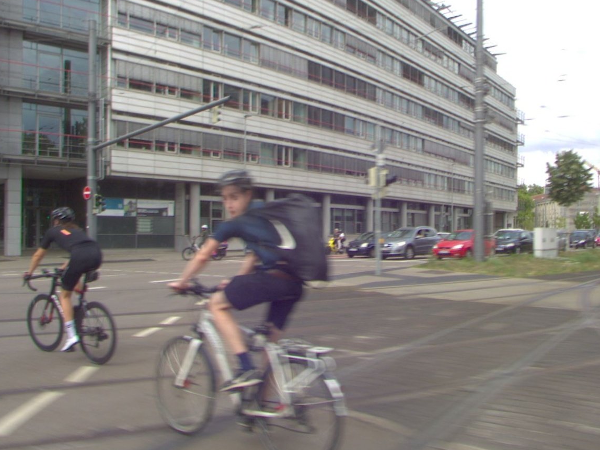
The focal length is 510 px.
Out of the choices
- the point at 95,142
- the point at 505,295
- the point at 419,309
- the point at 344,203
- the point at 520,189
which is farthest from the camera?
the point at 520,189

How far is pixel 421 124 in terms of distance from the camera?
51.0m

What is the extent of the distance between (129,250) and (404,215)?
27.4 m

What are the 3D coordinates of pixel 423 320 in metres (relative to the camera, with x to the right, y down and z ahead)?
(2.17, 1.60, 8.91)

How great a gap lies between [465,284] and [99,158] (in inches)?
779

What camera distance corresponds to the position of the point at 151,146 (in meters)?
35.6

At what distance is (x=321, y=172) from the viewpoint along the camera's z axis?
1564 inches

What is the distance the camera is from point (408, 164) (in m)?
49.4

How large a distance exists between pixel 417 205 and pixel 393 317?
45.6 m

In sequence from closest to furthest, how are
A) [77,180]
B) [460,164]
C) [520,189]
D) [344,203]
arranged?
[77,180]
[344,203]
[460,164]
[520,189]

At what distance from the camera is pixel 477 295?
484 inches

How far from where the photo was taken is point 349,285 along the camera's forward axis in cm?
315

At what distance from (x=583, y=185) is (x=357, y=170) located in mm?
18804

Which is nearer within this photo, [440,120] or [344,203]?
[344,203]

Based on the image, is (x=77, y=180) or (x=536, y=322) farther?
(x=77, y=180)

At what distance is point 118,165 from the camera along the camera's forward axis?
1143 inches

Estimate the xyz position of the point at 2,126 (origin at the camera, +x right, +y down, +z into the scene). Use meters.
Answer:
(-15.21, -4.85, 27.22)

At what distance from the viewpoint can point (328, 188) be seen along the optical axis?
40.1m

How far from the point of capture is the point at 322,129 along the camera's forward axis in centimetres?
3958

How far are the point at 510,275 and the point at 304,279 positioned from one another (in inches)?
637

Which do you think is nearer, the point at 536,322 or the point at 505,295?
the point at 536,322

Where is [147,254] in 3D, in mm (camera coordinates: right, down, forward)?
(-8651, 1639, 29883)

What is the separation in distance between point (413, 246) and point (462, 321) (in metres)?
16.8
